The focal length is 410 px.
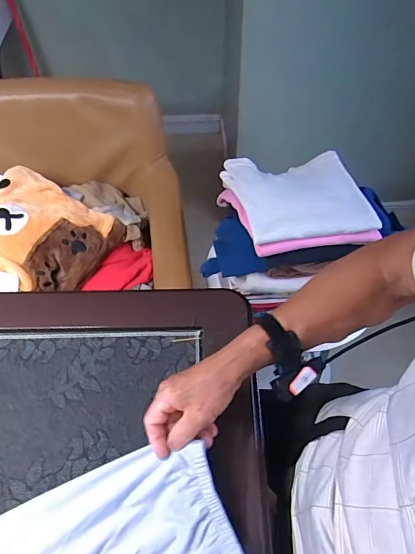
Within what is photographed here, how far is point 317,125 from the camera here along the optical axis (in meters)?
1.433

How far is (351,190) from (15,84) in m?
0.853

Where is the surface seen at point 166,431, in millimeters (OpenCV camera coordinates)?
(-51, 192, 512)

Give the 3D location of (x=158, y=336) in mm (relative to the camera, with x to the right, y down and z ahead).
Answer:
(-80, 97, 668)

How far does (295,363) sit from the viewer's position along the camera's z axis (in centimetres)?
51.3

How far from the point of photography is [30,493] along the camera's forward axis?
54.3 centimetres

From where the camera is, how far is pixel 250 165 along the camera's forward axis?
0.830m

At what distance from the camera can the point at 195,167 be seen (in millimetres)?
1836

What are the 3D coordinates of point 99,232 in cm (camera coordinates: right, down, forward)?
(-26.7, -11.0, 102.6)

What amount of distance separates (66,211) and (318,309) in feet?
2.349

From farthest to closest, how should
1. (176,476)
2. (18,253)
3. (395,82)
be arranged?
(395,82) > (18,253) > (176,476)

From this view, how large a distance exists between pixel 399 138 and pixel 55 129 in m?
1.205

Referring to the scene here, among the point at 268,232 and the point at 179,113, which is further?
the point at 179,113

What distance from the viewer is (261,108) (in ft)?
4.566

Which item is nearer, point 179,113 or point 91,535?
point 91,535

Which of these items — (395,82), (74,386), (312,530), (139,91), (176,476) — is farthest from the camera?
(395,82)

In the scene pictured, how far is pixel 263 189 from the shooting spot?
0.774 m

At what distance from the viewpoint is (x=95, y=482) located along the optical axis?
1.674 ft

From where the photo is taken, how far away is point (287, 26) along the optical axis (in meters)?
1.015

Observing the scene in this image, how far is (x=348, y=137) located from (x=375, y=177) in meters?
0.274

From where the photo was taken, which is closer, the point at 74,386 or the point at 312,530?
the point at 312,530

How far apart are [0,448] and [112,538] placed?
206 mm

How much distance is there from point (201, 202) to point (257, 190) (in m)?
0.943
